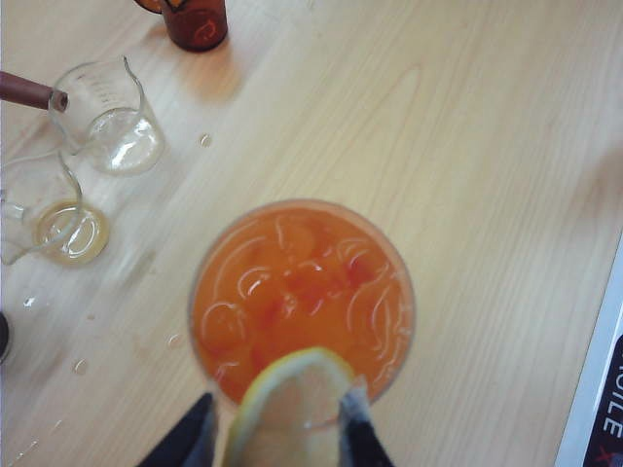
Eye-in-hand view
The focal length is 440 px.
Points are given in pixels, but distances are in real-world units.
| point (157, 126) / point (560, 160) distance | 33.8 cm. |
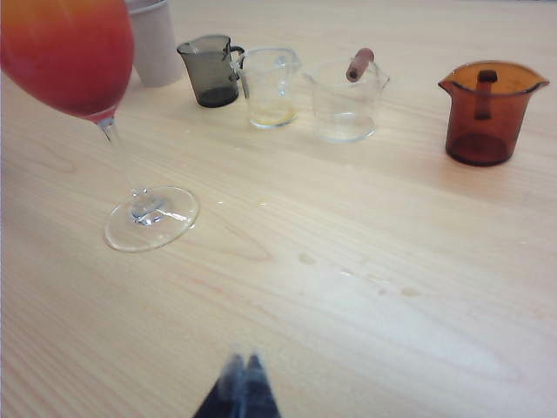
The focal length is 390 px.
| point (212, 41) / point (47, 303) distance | 32.6 cm. |
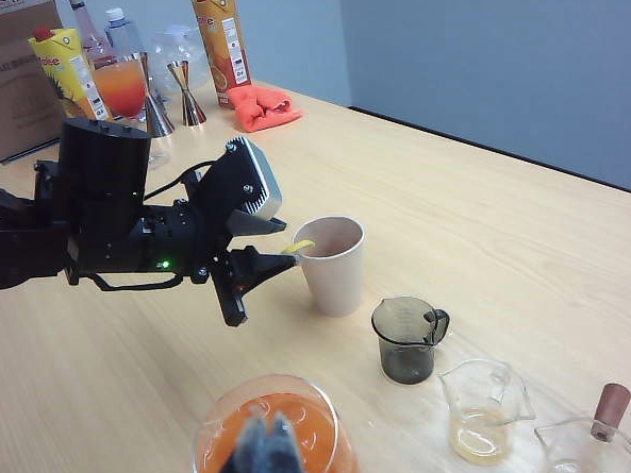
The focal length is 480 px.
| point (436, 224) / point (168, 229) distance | 38.2 cm. |
